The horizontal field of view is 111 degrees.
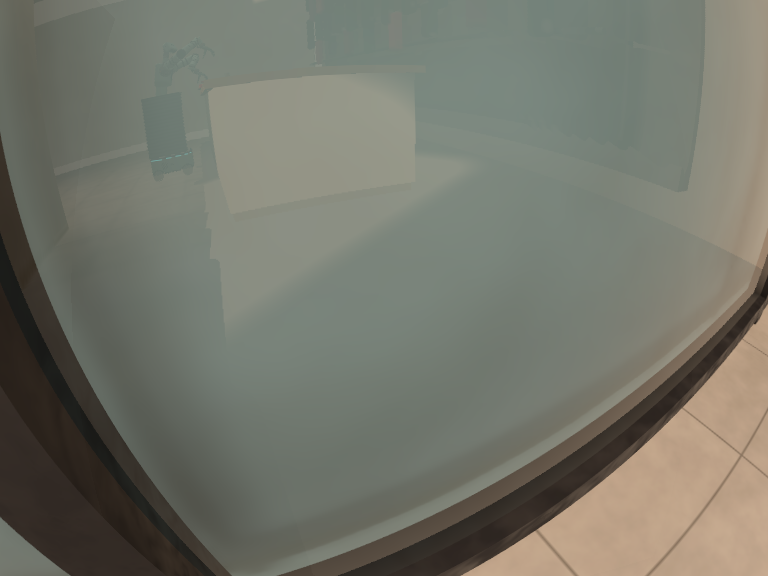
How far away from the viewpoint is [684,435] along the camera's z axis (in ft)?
2.577

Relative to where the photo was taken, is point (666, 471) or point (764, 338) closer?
point (666, 471)

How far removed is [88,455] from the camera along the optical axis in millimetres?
121

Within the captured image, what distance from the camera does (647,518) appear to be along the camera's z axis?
616mm

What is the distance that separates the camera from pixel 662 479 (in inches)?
27.21

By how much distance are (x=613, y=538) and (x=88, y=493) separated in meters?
0.867

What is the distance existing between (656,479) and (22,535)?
1044mm

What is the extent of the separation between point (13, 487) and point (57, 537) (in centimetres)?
3.7

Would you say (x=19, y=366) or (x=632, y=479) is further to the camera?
(x=632, y=479)

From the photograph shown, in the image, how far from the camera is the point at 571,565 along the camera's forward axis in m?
0.566

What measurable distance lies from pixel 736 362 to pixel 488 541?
131.0 cm

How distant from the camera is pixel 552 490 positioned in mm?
361

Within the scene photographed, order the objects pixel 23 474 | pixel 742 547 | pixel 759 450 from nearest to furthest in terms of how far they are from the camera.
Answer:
pixel 23 474, pixel 742 547, pixel 759 450

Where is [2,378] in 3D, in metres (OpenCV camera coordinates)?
(-0.114, 0.027, 0.078)

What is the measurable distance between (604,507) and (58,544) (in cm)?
89.9

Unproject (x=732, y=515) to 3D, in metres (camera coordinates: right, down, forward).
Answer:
(0.797, 0.520, 0.552)

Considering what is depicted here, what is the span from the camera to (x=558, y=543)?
2.013 ft

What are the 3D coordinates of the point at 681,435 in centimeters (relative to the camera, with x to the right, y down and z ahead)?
(77.8, 38.6, 78.8)

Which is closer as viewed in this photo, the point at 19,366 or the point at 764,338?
the point at 19,366

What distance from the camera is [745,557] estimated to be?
0.453 meters

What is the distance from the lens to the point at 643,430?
411mm

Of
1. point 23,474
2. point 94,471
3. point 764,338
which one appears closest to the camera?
point 23,474

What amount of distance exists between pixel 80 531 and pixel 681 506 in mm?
1015
